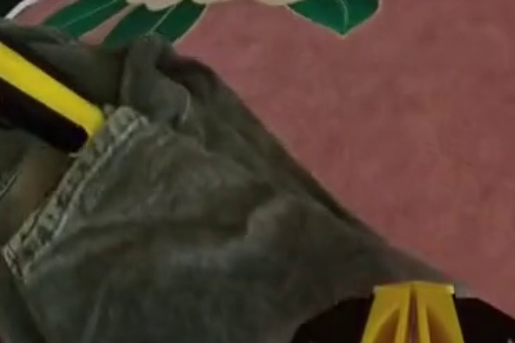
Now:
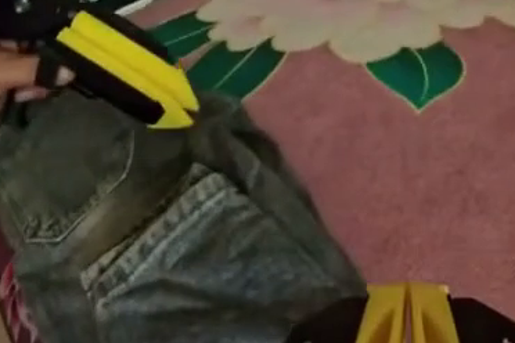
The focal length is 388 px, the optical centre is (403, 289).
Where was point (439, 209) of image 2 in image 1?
[376, 111]
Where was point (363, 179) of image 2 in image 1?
[300, 94]
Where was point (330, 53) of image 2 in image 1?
[250, 0]
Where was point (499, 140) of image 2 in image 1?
[421, 54]
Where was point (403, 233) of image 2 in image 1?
[346, 132]
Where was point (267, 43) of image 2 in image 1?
out of view
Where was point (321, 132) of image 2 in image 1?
[253, 61]
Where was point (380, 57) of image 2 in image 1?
out of view
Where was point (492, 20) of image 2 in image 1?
out of view
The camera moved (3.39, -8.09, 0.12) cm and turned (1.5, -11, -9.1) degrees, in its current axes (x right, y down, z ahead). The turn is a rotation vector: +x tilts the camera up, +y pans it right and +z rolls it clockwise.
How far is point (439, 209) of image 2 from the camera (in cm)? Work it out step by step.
In image 1: (376, 111)
Lens distortion: too large to triangulate
Estimated depth ~ 33.1 cm
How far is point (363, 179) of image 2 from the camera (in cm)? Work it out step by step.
In image 1: (300, 94)
Lens distortion: too large to triangulate
Estimated depth ~ 34.2 cm
